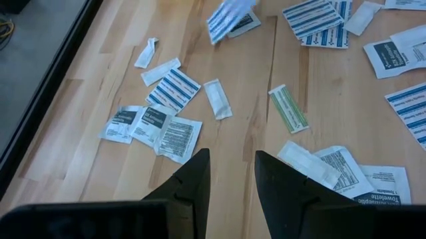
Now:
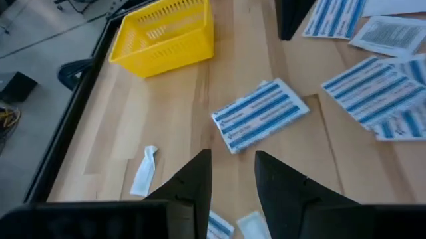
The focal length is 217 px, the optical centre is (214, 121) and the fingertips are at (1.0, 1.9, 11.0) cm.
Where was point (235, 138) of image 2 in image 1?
[216, 34]
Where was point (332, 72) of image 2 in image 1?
[292, 2]
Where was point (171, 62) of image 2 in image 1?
out of view
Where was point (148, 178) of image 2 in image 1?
[148, 57]
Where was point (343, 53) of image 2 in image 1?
out of view
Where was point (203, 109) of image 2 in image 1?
[197, 16]
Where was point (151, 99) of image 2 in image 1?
[158, 5]
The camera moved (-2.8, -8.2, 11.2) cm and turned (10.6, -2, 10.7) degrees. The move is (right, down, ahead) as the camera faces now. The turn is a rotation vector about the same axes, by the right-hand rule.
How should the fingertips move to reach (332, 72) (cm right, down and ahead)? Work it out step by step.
Match in image 1: (292, 2)
Lens distortion: small
With the camera's turn undone = (292, 2) rotated by (-10.6, 2, -10.7) degrees = (275, 37)
Disparity in x = 275 − 332 = -57 px
Pixels from centre = 275 − 214 = 61 px
Depth = (focal length × move right − pixels from centre × move ahead) / disparity = (217 × (-2.8) − 61 × 11.2) / (-57) = (-607.6 − 683.2) / (-57) = -1290.8 / (-57) = 22.6 cm
Right of the camera = (x − centre x) × depth / focal length = (332 − 214) × 22.6 / 217 = 12.3 cm
Down from the camera = (y − centre y) × depth / focal length = (72 − 121) × 22.6 / 217 = -5.1 cm
Offset = (right, down, depth) − fingertips = (12.3, -5.1, 22.6) − (1.0, 1.9, 11.0) = (11.3, -7.0, 11.6) cm
Between the fingers? no
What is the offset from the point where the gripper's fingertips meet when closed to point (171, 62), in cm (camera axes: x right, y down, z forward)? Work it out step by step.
Match in image 1: out of view, so can't triangulate
Depth ≈ 30.8 cm
Right of the camera ≈ -6.2 cm
Down from the camera ≈ -8.5 cm
Offset = (right, down, depth) − fingertips = (-6.2, -8.5, 30.8) − (1.0, 1.9, 11.0) = (-7.2, -10.4, 19.8) cm
Between the fingers? no
